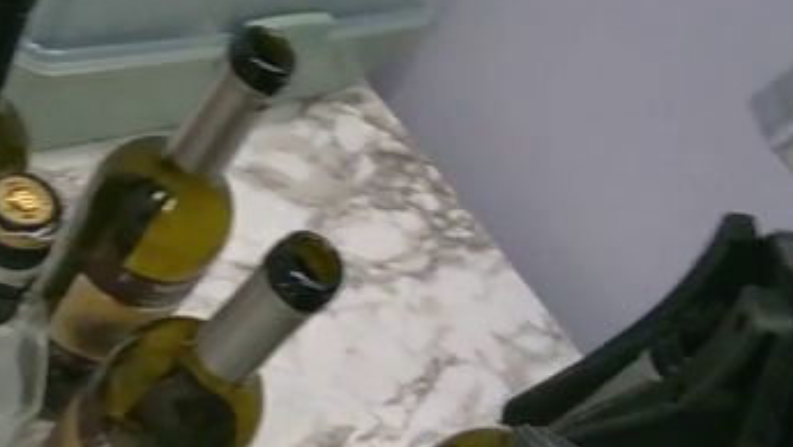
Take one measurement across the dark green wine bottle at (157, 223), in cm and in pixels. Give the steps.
Actual span ≈ 7.0 cm
Edges: (87, 186), (218, 255)
Apparent span = √((218 − 87)² + (255 − 186)²) = 148 px
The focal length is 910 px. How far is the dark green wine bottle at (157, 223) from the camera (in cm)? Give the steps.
Distance from the camera = focal length × actual span ÷ apparent span = 910 × 7.0 ÷ 148 = 43.0 cm
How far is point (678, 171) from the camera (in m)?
0.794
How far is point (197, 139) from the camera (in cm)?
39.5
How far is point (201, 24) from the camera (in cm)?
63.4
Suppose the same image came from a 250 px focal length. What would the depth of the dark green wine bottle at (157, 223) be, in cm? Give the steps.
Distance from the camera = focal length × actual span ÷ apparent span = 250 × 7.0 ÷ 148 = 11.8 cm
